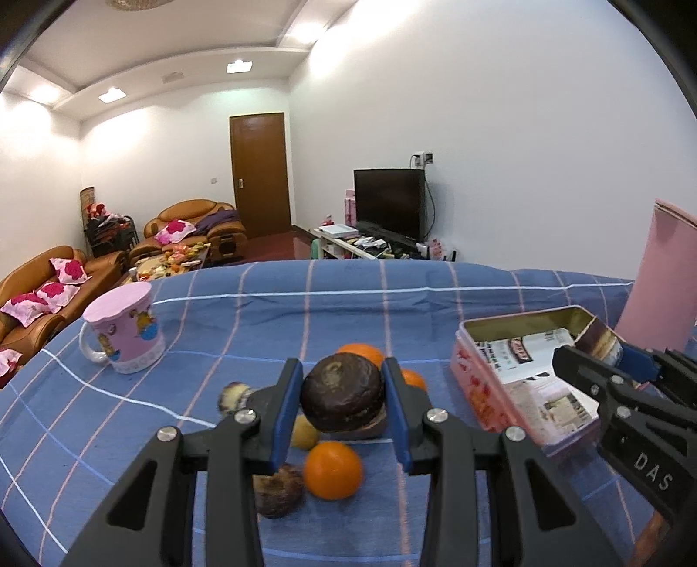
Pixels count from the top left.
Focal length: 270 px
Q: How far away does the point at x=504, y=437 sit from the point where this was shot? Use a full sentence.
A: Along the camera's viewing axis, the point at x=504, y=437 is 0.06 meters out.
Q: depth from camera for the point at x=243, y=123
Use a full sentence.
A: Measured from the camera, the point at x=243, y=123 is 3.33 meters away.
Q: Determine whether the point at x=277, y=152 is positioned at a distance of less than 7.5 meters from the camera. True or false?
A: true
